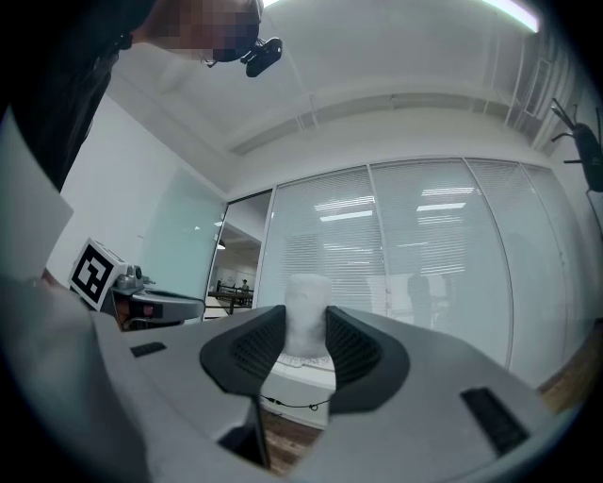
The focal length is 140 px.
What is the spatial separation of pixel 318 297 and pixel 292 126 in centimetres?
251.9

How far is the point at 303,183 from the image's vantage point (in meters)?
1.489

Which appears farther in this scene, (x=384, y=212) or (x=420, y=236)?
(x=384, y=212)

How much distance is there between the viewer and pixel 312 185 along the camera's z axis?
1.426 m

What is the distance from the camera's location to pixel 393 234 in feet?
3.045

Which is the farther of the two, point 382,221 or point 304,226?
point 304,226

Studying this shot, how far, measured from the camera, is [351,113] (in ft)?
5.326

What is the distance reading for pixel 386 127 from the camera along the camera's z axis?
133.0 cm

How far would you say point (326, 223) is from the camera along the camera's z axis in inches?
47.12

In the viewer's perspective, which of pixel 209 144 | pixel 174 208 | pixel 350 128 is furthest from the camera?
pixel 209 144

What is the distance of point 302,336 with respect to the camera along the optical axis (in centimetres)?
10.3

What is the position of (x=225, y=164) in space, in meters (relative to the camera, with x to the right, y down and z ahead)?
(-1.380, -1.317, 2.198)

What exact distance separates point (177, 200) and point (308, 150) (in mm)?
1690

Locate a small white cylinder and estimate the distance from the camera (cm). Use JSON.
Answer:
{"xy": [305, 312], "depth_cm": 10.6}

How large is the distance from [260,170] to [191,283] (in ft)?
5.670

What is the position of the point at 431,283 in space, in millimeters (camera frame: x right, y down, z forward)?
(823, 291, 705)

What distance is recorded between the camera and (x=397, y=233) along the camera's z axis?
0.919 m

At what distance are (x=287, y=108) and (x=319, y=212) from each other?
159.5 centimetres
